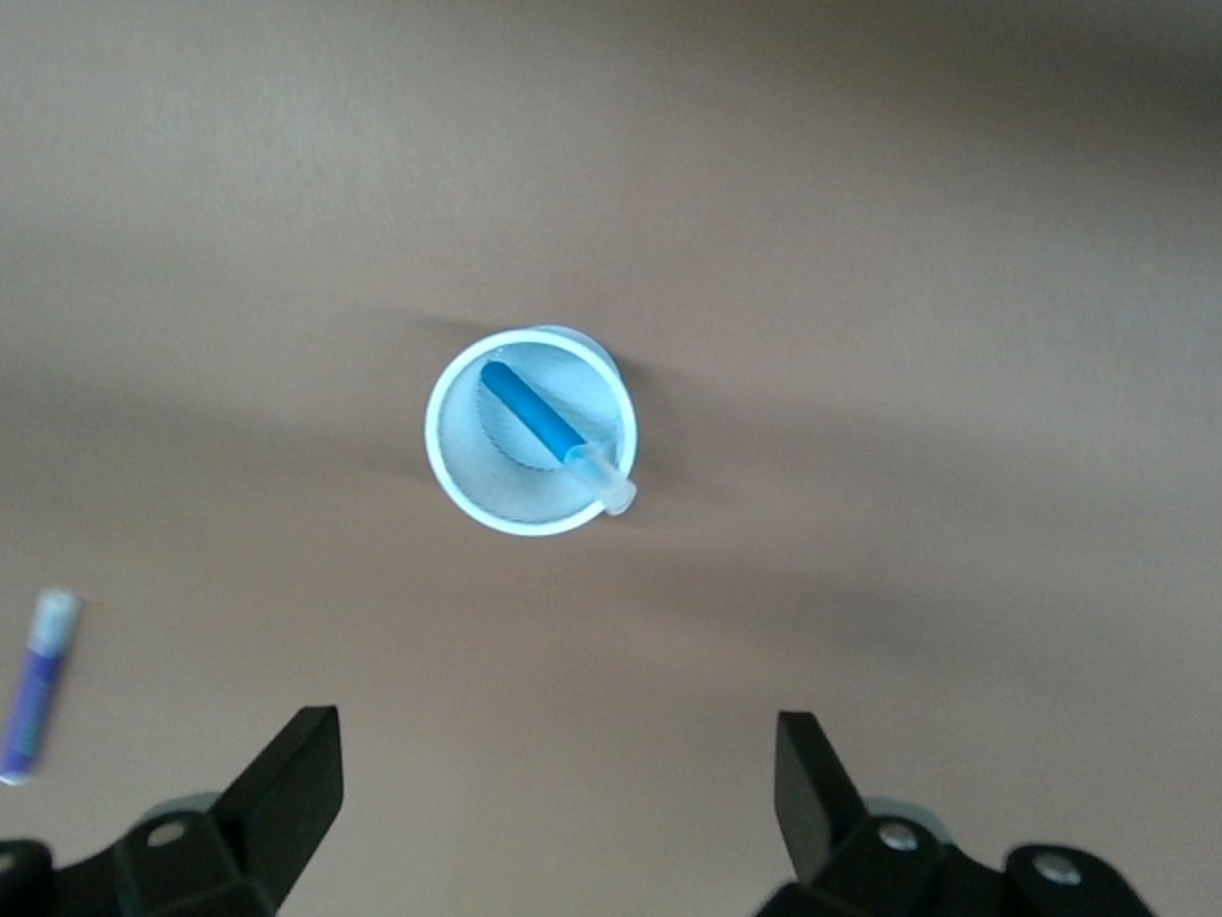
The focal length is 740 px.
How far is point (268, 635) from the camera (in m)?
0.442
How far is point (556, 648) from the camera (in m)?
0.445
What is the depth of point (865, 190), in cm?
38.3
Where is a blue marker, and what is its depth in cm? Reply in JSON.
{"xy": [535, 425], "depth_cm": 38.0}
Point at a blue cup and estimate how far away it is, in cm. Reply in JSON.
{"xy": [478, 488], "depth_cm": 34.1}
